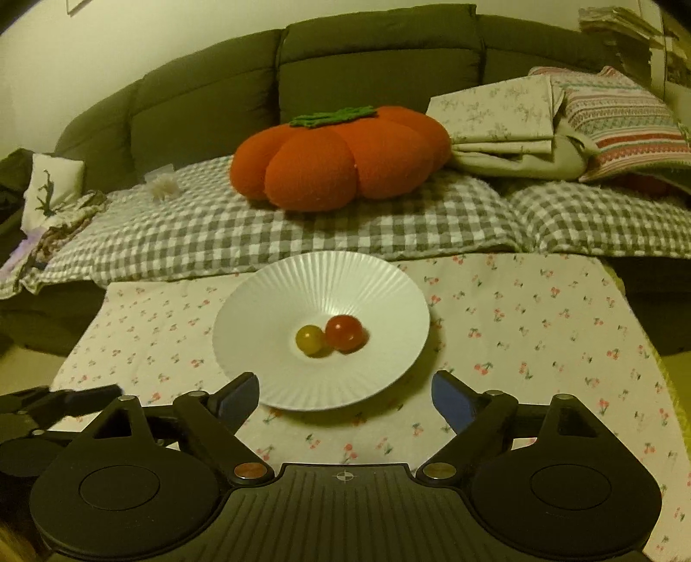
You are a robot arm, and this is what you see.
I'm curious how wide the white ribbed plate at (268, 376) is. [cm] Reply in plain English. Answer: roughly 20.6cm
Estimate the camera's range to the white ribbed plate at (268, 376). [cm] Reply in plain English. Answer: 27.7cm, roughly.
